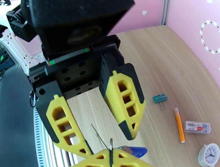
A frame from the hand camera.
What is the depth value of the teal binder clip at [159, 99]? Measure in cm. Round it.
46 cm

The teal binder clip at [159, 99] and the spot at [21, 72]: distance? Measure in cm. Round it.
74 cm

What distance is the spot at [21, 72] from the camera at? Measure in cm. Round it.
64 cm

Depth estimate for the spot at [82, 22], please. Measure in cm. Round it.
4 cm

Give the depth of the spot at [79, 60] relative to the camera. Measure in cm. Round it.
12 cm

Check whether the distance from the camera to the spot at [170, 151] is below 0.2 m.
no

